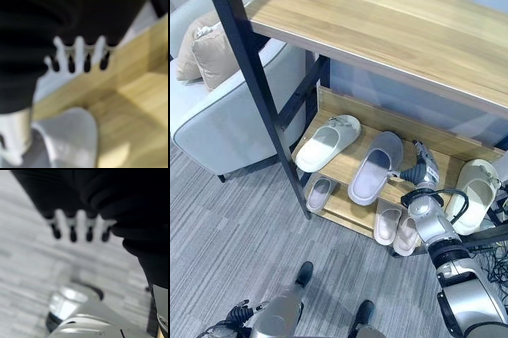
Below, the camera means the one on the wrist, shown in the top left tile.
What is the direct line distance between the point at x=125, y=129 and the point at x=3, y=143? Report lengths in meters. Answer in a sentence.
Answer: The vector from the point at x=125, y=129 to the point at x=3, y=143 has a length of 0.165 meters.
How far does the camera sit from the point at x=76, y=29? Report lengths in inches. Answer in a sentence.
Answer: The point at x=76, y=29 has a depth from the camera of 2.9 inches.
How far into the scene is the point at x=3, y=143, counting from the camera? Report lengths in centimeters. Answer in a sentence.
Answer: The z-distance from the camera to the point at x=3, y=143 is 12.4 centimeters.
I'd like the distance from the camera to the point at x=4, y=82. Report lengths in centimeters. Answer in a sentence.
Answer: The distance from the camera to the point at x=4, y=82 is 7.3 centimeters.
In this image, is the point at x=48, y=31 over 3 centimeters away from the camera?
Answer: yes
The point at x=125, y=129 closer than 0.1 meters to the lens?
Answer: no
